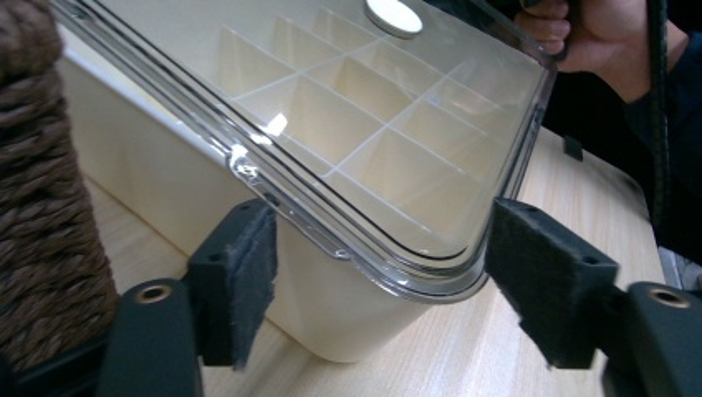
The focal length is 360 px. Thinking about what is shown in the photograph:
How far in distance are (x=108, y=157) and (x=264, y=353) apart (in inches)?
4.33

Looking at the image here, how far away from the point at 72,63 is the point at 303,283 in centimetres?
10.3

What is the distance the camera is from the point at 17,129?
0.193 ft

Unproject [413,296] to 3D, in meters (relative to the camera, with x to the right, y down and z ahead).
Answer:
(0.015, 0.023, 0.085)

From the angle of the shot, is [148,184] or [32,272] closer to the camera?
[32,272]

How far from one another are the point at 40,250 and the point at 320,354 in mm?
109

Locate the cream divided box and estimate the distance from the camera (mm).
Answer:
(206,176), 112 mm

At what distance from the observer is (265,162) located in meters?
0.095

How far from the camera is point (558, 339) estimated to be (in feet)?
0.233

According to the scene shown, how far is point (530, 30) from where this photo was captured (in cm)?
29.8

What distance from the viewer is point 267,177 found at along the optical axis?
0.093 metres

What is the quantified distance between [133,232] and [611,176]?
17.21 inches

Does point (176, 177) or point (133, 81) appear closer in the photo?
point (133, 81)

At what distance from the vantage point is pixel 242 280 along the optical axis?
71 millimetres

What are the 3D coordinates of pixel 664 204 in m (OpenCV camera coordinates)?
(0.313, 0.005, 0.355)

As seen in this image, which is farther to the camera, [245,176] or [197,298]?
[245,176]

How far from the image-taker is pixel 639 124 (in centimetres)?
33.2

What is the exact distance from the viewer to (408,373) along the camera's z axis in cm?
16.4
